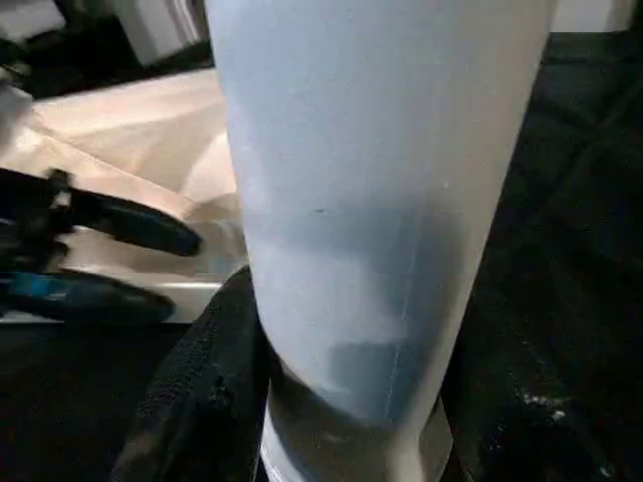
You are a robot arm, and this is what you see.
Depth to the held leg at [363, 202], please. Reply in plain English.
I'd estimate 2.0 inches.
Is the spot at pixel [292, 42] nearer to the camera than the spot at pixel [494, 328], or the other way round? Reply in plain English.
The spot at pixel [292, 42].
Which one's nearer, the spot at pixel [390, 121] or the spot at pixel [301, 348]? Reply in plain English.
The spot at pixel [390, 121] is nearer.
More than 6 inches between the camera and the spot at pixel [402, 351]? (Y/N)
N
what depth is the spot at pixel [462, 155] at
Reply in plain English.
Maybe 1.9 inches.
